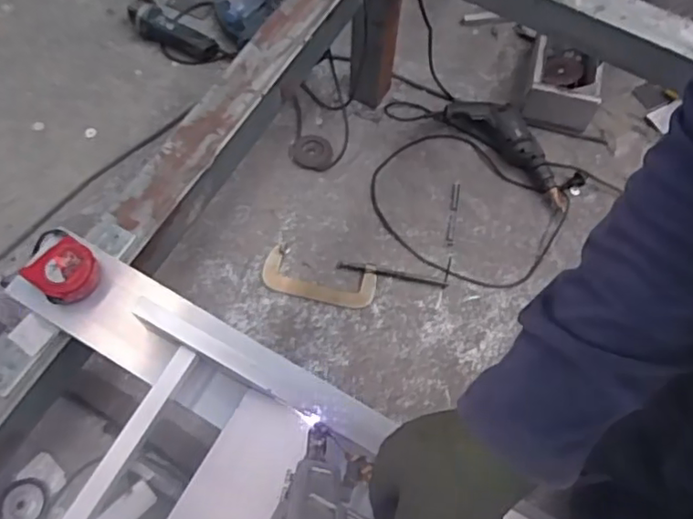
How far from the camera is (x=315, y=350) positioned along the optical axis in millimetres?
1249

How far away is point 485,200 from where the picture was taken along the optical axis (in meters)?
1.397

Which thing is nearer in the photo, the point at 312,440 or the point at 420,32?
the point at 312,440

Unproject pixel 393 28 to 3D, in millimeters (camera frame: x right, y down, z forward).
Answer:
(99, -493, 1314)

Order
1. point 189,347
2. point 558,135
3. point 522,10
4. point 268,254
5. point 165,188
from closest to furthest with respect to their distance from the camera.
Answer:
point 189,347 → point 165,188 → point 522,10 → point 268,254 → point 558,135

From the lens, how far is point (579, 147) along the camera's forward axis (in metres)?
1.451

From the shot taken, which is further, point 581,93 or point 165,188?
point 581,93

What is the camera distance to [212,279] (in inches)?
51.51

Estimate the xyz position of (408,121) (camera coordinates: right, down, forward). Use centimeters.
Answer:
(14.6, -32.4, 145.3)

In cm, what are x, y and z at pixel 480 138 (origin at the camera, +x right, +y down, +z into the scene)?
(31.2, -28.2, 143.6)

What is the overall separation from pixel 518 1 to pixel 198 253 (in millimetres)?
790

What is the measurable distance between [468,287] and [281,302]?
0.395 metres

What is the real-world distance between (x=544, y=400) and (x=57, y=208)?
4.128ft

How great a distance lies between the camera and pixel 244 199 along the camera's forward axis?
54.93 inches

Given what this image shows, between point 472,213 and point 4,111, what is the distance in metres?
1.130

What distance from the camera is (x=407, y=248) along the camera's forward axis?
1.348 metres

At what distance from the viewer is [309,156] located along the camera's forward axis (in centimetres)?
143.4

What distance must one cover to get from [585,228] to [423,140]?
41.7 centimetres

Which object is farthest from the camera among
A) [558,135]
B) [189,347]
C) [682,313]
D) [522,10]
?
[558,135]

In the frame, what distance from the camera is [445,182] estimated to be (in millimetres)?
1417

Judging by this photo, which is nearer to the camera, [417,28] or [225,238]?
[225,238]

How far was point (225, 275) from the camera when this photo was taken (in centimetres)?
131.5

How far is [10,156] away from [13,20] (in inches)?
16.61
